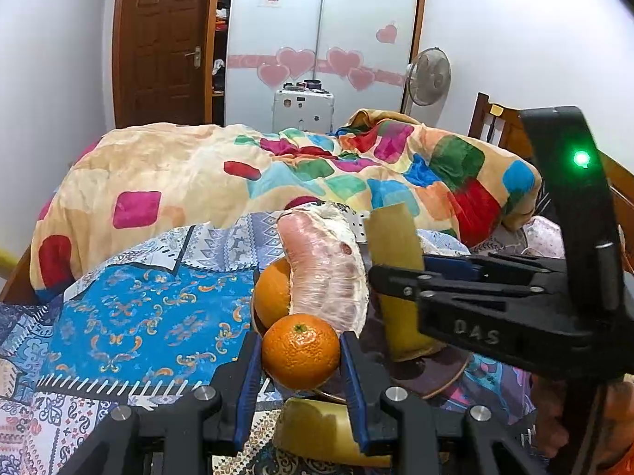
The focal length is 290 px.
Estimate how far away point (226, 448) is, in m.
0.063
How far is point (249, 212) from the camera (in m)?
0.431
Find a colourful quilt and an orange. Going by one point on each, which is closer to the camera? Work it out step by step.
Colourful quilt: at (150, 179), depth ≈ 48.3 cm
Orange: at (299, 346), depth ≈ 10.5 cm
Comparison: 10.5 < 48.3
Closer to the camera: orange
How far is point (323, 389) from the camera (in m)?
0.167
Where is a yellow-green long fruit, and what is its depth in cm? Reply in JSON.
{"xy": [315, 429], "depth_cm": 13.7}
